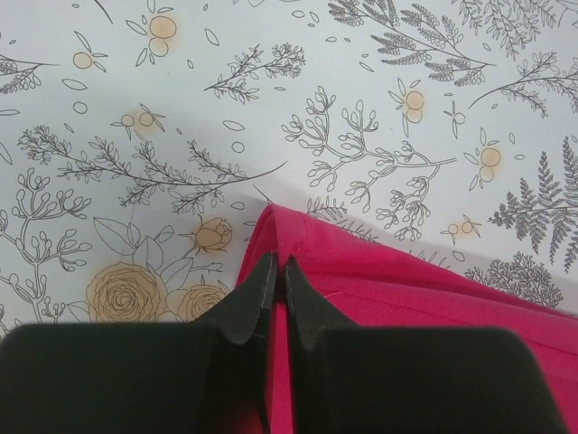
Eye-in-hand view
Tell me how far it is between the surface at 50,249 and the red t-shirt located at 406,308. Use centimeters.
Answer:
18.8
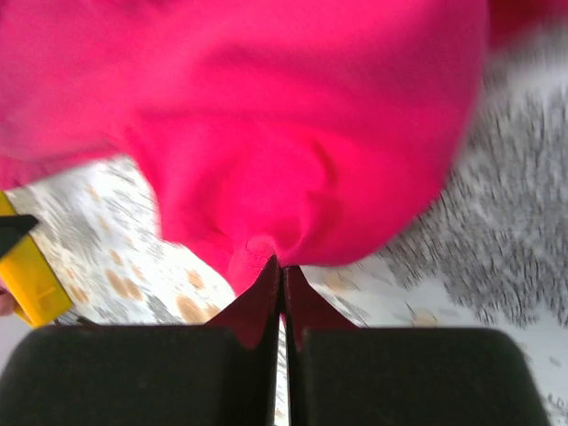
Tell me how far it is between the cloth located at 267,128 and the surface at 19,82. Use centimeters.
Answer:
25.9
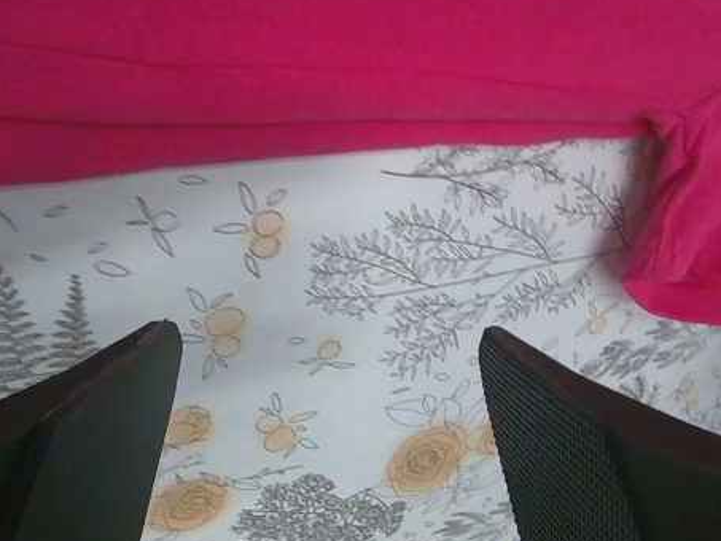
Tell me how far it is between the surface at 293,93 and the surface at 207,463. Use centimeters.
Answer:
14.0
